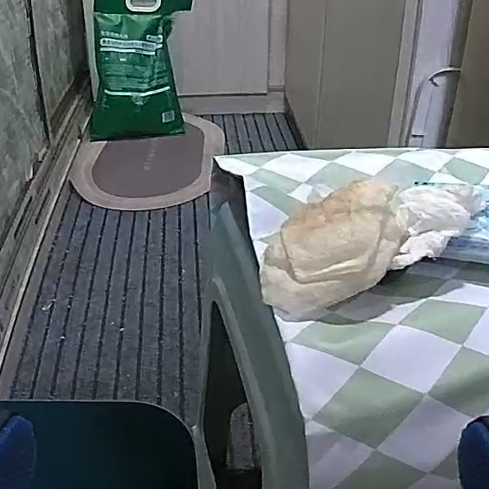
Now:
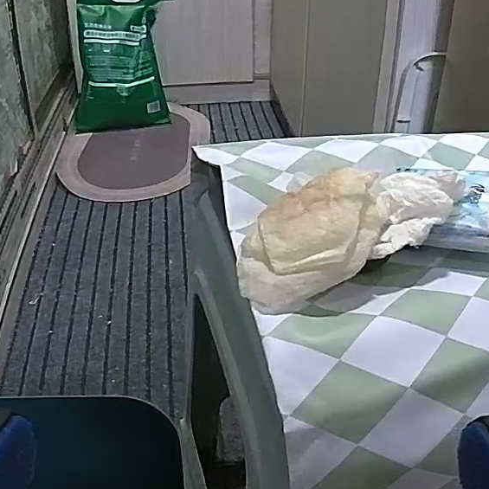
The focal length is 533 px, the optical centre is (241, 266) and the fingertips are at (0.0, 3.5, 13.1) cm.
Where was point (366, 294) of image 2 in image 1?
[385, 304]
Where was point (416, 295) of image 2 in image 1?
[433, 305]
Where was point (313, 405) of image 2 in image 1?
[333, 410]
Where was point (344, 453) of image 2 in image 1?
[362, 457]
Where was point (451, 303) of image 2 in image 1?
[467, 313]
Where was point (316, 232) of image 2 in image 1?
[337, 242]
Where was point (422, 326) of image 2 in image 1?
[439, 336]
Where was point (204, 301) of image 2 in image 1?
[222, 309]
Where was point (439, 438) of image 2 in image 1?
[453, 444]
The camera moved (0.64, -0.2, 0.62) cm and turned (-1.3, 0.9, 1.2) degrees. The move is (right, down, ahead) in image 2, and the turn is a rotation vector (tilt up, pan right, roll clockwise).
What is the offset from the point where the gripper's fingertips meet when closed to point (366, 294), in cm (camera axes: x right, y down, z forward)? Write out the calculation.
Same point in image 1: (385, 304)
Lens distortion: small
Corrected for the turn = (385, 304) rotated by (1.3, -0.9, -1.2) degrees = (377, 289)
Parallax in x = 377 - 366 = 11 px
Pixels from centre = 377 - 241 = 136 px
Depth = (focal length × move right - pixels from centre × move ahead) / parallax = (533 × 0.64 - 136 × 0.62) / 11 = (341.12 - 84.32) / 11 = 256.8 / 11 = 23.3 cm
Right of the camera = (x - centre x) × depth / focal length = (366 - 241) × 23.3 / 533 = 5.5 cm
Down from the camera = (y - centre y) × depth / focal length = (294 - 266) × 23.3 / 533 = 1.2 cm
From the fingertips = (right, down, depth) - fingertips = (5.5, 1.2, 23.3) - (0.0, 3.5, 13.1) = (5.5, -2.3, 10.2) cm
Between the fingers? no
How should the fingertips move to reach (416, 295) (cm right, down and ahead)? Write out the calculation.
Same point in image 1: (433, 305)
Lens distortion: small
Corrected for the turn = (433, 305) rotated by (1.3, -0.9, -1.2) degrees = (424, 289)
Parallax in x = 424 - 416 = 8 px, too small to triangulate
Depth ≈ 23.6 cm
Right of the camera ≈ 8.1 cm
Down from the camera ≈ 1.3 cm
From the fingertips = (right, down, depth) - fingertips = (8.1, 1.3, 23.6) - (0.0, 3.5, 13.1) = (8.1, -2.2, 10.5) cm
Between the fingers? no
